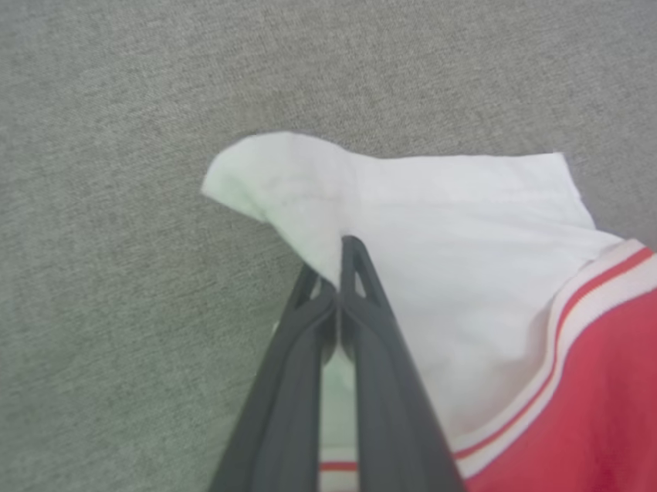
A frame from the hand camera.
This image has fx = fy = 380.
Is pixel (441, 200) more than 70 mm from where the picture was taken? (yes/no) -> Yes.
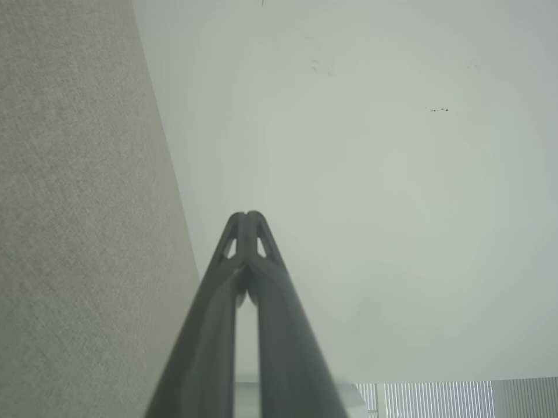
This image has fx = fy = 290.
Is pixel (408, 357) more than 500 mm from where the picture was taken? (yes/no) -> Yes.
